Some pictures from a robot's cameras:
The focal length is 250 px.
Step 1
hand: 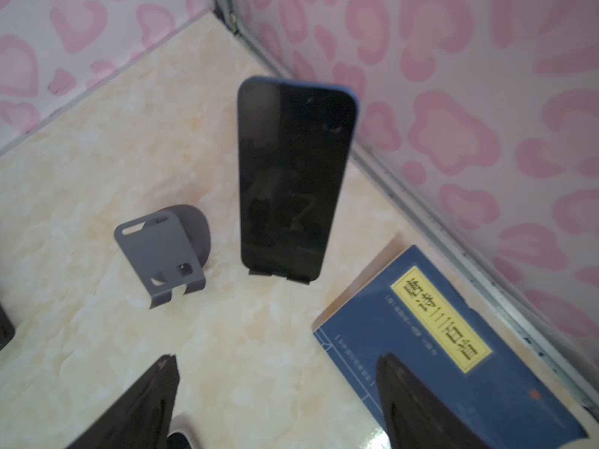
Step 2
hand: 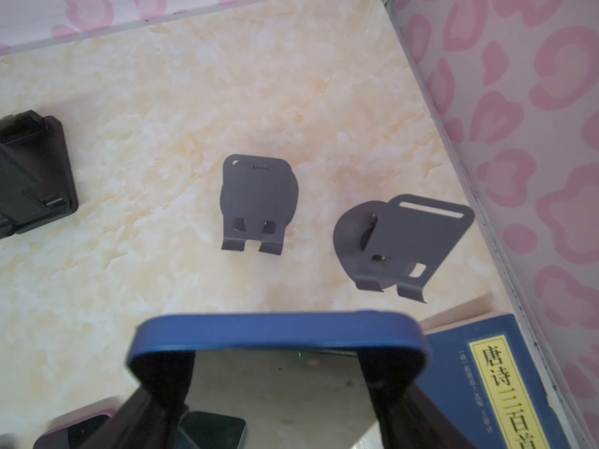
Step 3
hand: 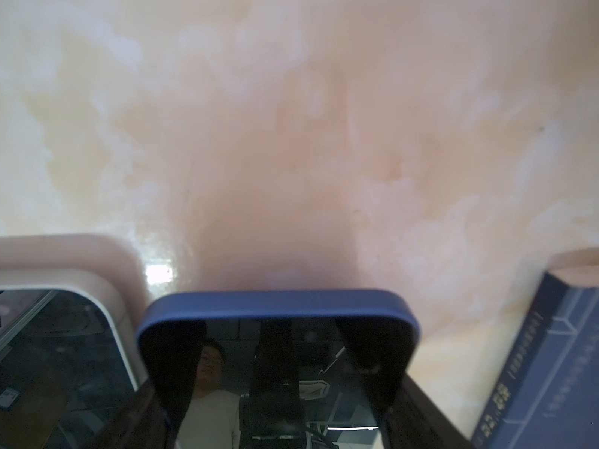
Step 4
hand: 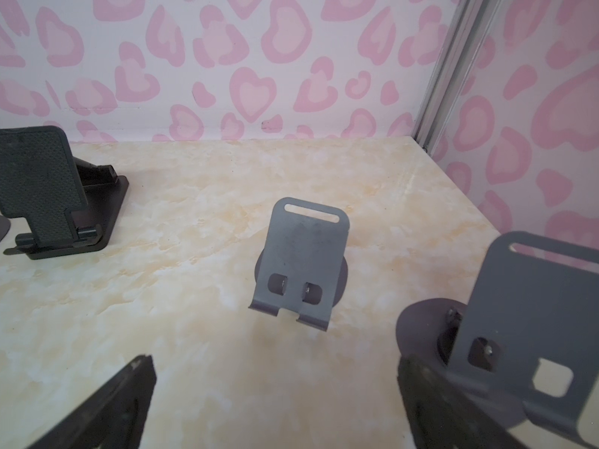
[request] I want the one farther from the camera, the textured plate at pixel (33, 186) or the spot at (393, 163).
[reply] The spot at (393, 163)
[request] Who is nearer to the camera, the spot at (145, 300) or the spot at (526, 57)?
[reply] The spot at (145, 300)
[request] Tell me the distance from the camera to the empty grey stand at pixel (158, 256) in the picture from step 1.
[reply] 22.8 cm
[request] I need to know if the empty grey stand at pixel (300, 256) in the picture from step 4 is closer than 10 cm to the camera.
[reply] No
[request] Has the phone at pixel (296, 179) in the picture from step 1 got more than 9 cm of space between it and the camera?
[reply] Yes
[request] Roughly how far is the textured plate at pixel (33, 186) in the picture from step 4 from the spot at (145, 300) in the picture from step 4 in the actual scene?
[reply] 13.2 cm
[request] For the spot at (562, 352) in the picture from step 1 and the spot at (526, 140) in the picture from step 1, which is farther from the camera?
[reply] The spot at (562, 352) in the picture from step 1
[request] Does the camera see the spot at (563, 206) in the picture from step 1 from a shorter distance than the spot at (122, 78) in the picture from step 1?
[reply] Yes
